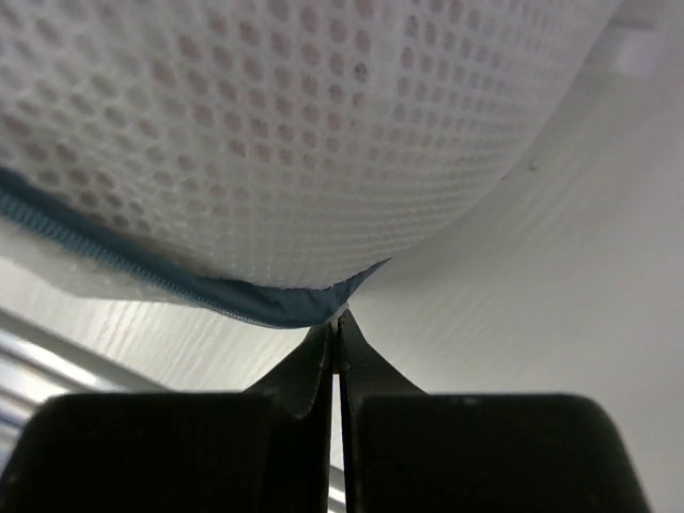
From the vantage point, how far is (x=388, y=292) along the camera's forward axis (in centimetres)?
15.7

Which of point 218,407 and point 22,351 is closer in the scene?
point 218,407

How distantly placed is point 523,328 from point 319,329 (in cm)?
8.5

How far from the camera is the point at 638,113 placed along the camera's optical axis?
11.8 centimetres

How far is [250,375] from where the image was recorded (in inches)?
7.40

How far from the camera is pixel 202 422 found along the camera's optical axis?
0.107 feet

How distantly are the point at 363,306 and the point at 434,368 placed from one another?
1.66 inches

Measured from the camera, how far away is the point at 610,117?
0.119 meters

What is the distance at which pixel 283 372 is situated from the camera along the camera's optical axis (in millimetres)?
90

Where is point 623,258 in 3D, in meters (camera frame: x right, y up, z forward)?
(0.096, 0.000, 0.140)

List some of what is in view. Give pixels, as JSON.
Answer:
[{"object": "bag", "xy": [322, 128]}]

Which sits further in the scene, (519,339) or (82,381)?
(82,381)

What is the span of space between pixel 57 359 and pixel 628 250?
24.4 cm

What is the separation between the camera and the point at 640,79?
0.373ft

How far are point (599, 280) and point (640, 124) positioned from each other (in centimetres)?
5.3

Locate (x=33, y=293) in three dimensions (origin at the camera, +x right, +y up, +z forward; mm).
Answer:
(-132, -15, 178)

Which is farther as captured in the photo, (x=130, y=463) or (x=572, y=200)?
(x=572, y=200)

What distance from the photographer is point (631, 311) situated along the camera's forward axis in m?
0.150
